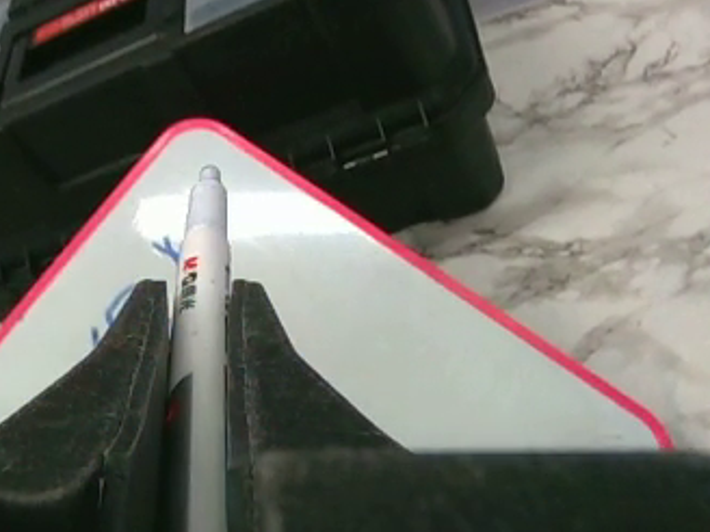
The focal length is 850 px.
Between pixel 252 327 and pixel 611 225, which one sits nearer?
pixel 252 327

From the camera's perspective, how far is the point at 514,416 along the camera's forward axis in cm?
41.6

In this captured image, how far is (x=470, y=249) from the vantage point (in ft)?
1.826

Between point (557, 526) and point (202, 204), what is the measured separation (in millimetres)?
144

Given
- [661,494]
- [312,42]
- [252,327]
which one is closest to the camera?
[661,494]

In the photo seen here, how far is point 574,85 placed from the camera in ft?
1.954

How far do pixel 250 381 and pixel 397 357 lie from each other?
327mm

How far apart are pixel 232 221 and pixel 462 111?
143mm

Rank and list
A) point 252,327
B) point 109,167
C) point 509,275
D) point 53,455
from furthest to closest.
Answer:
point 509,275 > point 109,167 > point 252,327 > point 53,455

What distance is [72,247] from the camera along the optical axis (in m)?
0.436

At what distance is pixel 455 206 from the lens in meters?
0.558

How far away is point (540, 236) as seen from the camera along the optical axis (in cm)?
54.2

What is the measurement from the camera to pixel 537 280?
52.6 centimetres

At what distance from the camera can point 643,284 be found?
1.636 ft

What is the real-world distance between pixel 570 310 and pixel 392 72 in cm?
17.1

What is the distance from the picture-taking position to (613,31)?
60.8 centimetres

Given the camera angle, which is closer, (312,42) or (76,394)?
(76,394)

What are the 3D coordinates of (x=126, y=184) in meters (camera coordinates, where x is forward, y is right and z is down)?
(0.446, -0.123, -0.044)

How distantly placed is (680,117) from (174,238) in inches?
12.75

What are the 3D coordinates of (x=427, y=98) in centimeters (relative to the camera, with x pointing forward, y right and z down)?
(46.9, 3.9, -9.2)

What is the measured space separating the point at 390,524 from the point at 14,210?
0.539m

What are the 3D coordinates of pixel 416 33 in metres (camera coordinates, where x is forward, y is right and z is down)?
(0.446, 0.032, -0.122)

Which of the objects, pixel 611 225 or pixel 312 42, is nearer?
pixel 312 42
